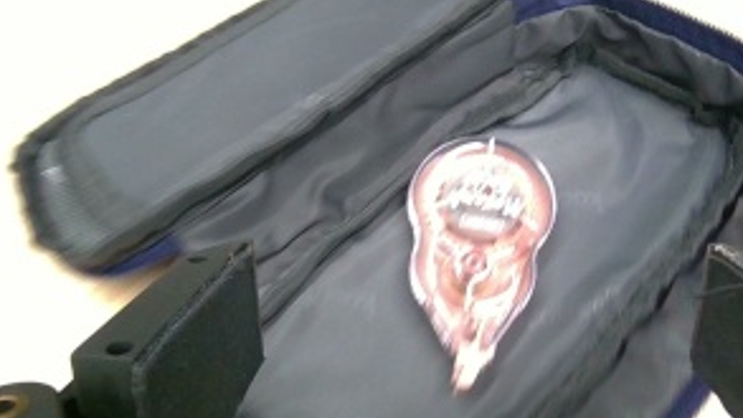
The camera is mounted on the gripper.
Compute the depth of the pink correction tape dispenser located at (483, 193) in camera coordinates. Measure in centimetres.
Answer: Looks like 21.9 cm.
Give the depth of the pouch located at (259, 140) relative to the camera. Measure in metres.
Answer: 0.182 m from the camera.
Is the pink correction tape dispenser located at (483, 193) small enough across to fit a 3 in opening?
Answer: yes
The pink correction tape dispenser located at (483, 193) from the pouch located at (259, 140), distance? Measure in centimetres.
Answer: Roughly 8.7 cm in a straight line.
